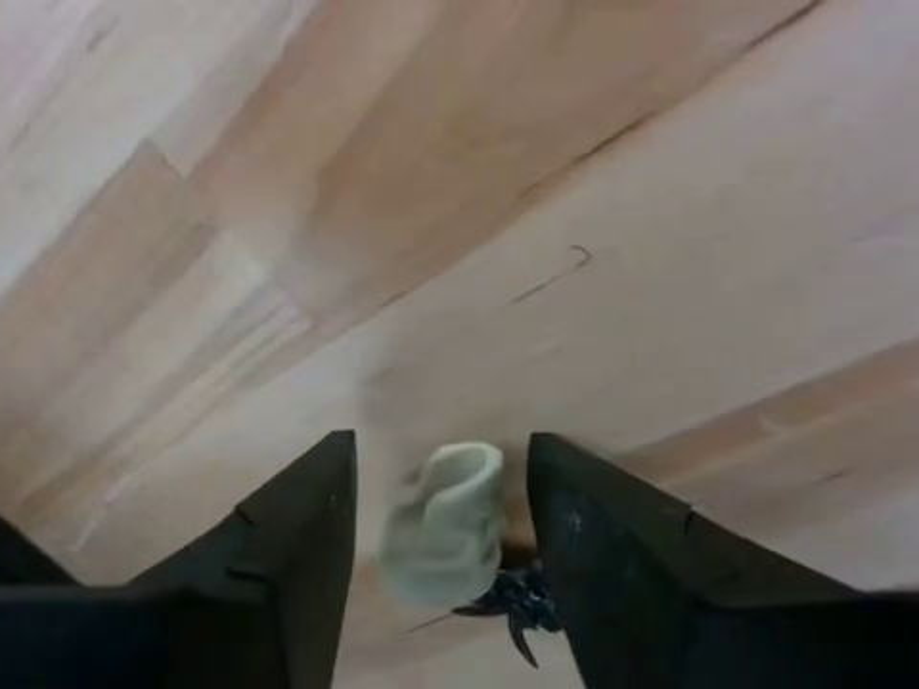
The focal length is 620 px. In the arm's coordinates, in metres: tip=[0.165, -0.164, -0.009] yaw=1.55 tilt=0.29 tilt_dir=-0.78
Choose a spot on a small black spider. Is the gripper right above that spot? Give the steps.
Small black spider: pixel (521, 598)
Going straight down, the gripper lands at: (446, 453)
Error right in the image ≈ 0.017 m
Error up in the image ≈ -0.032 m
Image right, in the arm's axes = (cos(yaw), sin(yaw)) = (cos(1.55), sin(1.55)) = (0.021, 1.000)
Image up, in the arm's axes = (-sin(yaw), cos(yaw)) = (-1.000, 0.021)
Move = error right × image right + error up × image up = 0.017 × (0.021, 1.000) + (-0.032) × (-1.000, 0.021) = (0.032, 0.016) m
New position = tip + move = (0.165, -0.164) + (0.032, 0.016) = (0.197, -0.148) m
Length of the move = √(0.032² + 0.016²) = 0.036 m
Lined up (within 0.02 m)? 0.036 ≥ 0.02, so no
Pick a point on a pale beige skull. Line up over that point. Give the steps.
Pale beige skull: pixel (445, 521)
Going straight down, the gripper lands at: (446, 453)
Error right in the image ≈ 0.001 m
Error up in the image ≈ -0.010 m
Image right, in the arm's axes = (cos(yaw), sin(yaw)) = (cos(1.55), sin(1.55)) = (0.021, 1.000)
Image up, in the arm's axes = (-sin(yaw), cos(yaw)) = (-1.000, 0.021)
Move = error right × image right + error up × image up = 0.001 × (0.021, 1.000) + (-0.010) × (-1.000, 0.021) = (0.010, 0.001) m
New position = tip + move = (0.165, -0.164) + (0.010, 0.001) = (0.175, -0.163) m
Length of the move = √(0.010² + 0.001²) = 0.010 m
Lined up already (within 0.02 m)? 0.010 < 0.02, so yes
